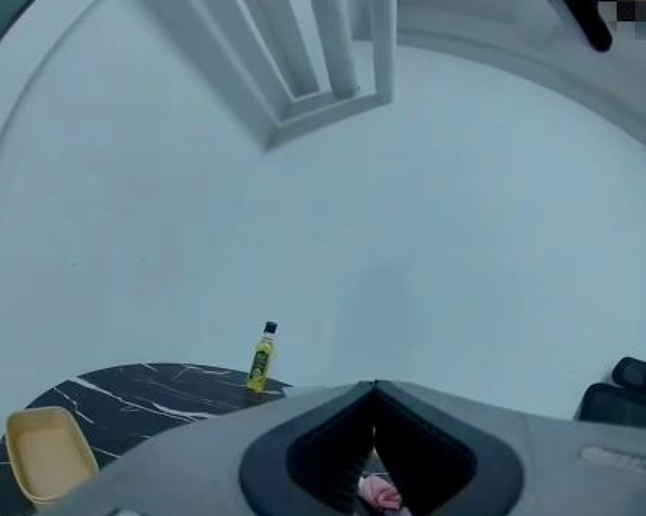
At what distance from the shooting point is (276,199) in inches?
43.25

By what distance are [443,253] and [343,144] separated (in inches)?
27.29

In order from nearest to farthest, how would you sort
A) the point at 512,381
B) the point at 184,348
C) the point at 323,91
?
the point at 512,381 < the point at 184,348 < the point at 323,91

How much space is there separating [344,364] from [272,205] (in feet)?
2.530

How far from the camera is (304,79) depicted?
1.126m

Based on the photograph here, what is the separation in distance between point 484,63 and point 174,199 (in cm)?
174.9

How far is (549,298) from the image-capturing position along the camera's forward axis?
0.664 m

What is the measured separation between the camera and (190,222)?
910mm

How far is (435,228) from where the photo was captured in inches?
33.90

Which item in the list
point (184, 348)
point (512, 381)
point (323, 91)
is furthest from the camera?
point (323, 91)

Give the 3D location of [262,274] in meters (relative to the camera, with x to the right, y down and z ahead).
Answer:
(-0.267, 0.073, 1.044)

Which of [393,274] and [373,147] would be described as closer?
[393,274]

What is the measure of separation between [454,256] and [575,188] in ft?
2.502

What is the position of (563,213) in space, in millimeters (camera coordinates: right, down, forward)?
(1059, -223, 694)

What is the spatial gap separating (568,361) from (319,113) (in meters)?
1.694

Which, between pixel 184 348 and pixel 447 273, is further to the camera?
pixel 184 348

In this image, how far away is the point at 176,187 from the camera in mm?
806

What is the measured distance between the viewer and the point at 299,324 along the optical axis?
3.133 feet

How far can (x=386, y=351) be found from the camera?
32.79 inches

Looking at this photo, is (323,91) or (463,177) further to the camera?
(323,91)

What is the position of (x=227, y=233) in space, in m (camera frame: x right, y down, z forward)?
(-0.460, -0.118, 1.122)

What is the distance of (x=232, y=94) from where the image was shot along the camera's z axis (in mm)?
869

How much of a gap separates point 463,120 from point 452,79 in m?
0.326
